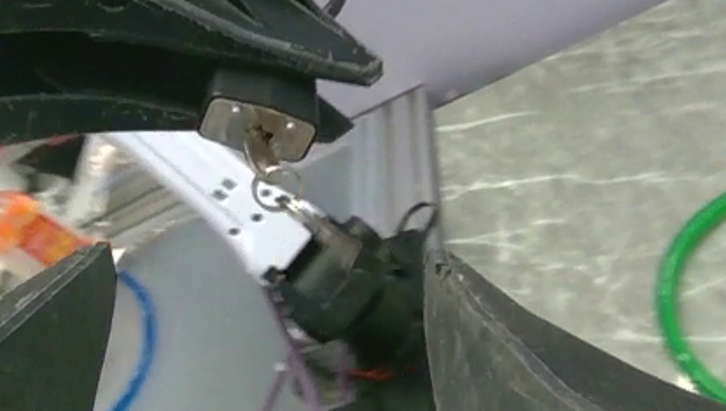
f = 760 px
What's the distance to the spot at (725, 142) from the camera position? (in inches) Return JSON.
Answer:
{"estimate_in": 22.8}
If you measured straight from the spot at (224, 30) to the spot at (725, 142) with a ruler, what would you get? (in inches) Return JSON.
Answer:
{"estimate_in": 18.9}
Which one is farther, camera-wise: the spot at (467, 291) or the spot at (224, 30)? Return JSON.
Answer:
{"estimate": "spot at (224, 30)"}
